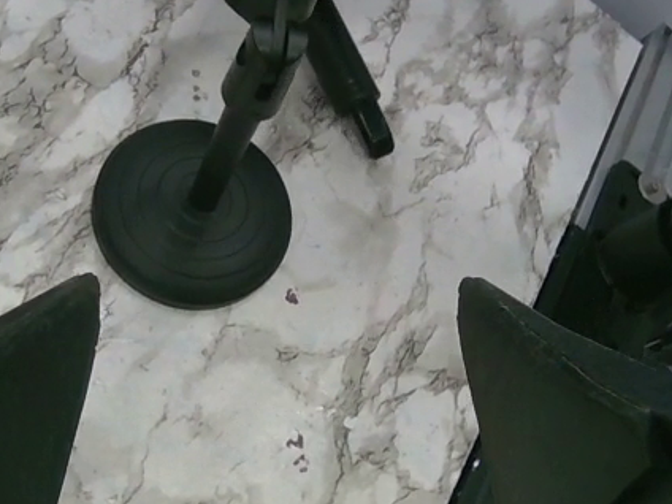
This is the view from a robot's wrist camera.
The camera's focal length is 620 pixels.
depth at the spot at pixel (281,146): 39.6 centimetres
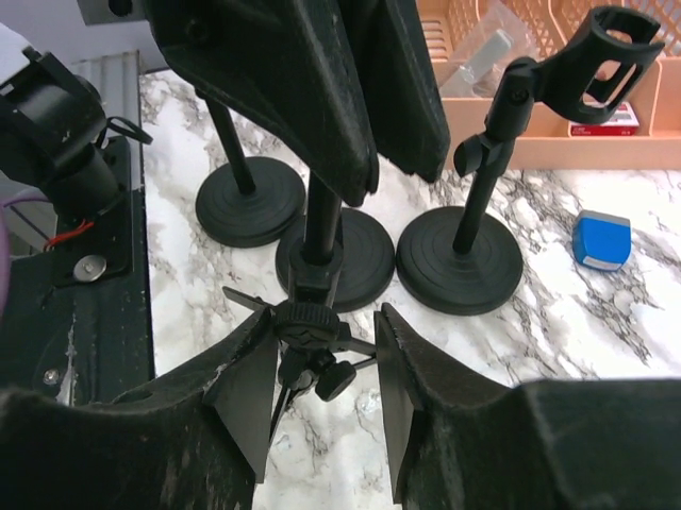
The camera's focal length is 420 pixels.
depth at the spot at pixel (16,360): 34.0 centimetres
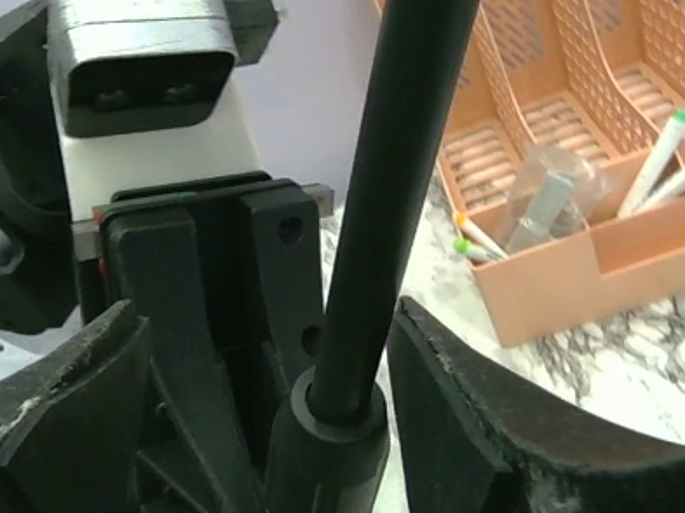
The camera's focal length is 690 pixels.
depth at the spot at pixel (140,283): 17.2 centimetres
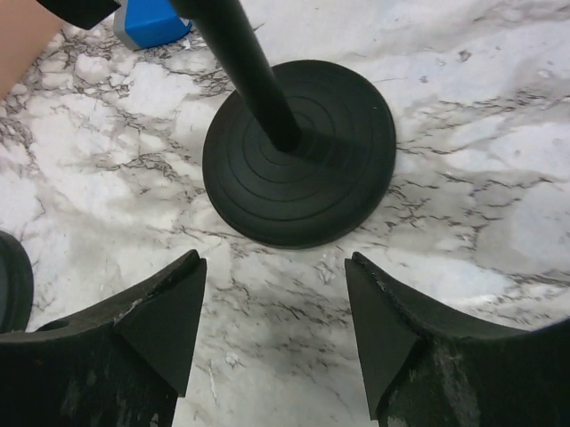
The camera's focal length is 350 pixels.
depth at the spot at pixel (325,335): 17.9 centimetres
